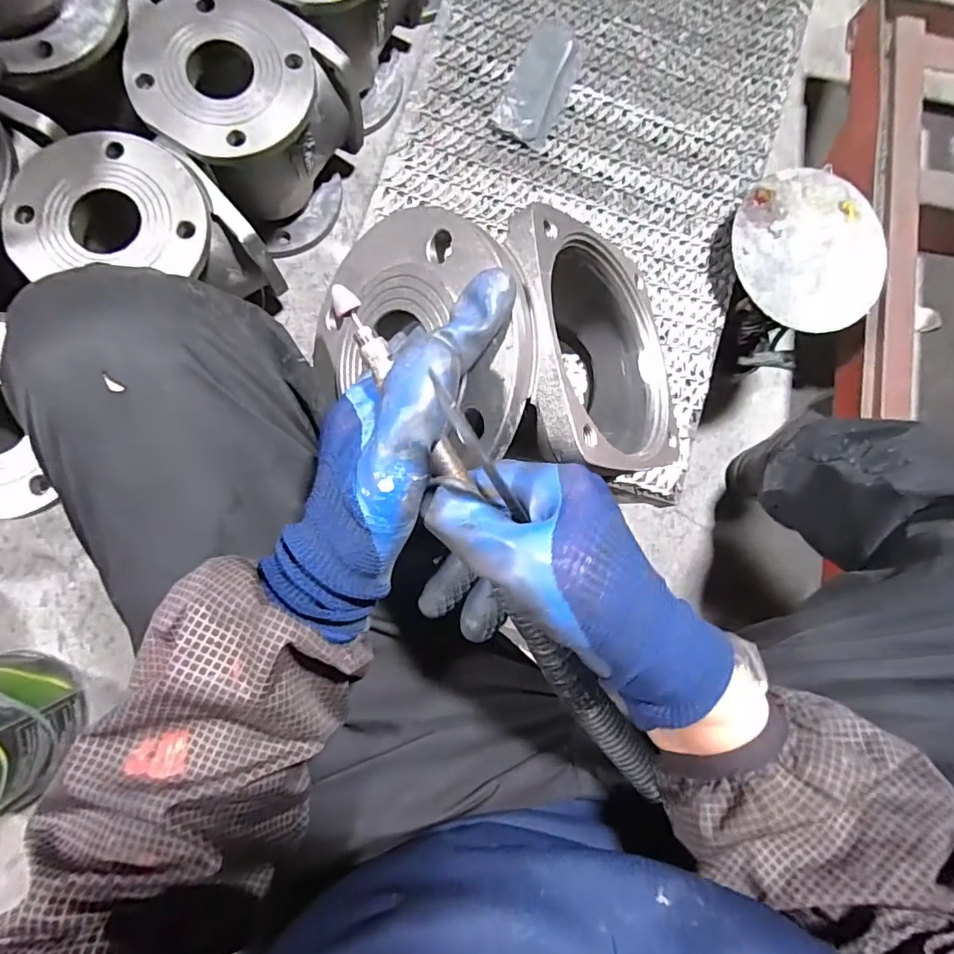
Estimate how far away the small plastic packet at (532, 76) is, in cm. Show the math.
Endpoints: (568, 25), (512, 137)
Real size ≈ 13.1 cm
Apparent size = √((568 − 512)² + (137 − 25)²) = 125 px
Focal length ≈ 520 px
Depth = focal length × real size / apparent size = 520 × 13.1 / 125 = 54.5 cm
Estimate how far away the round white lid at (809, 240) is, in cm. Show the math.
Endpoints: (809, 167), (809, 334)
Real size ≈ 17.0 cm
Apparent size = 334 − 167 = 167 px
Depth = focal length × real size / apparent size = 520 × 17.0 / 167 = 52.9 cm
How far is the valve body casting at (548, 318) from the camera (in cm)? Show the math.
Endpoints: (312, 352), (663, 352)
Real size ≈ 22.2 cm
Apparent size = 663 − 312 = 351 px
Depth = focal length × real size / apparent size = 520 × 22.2 / 351 = 32.9 cm
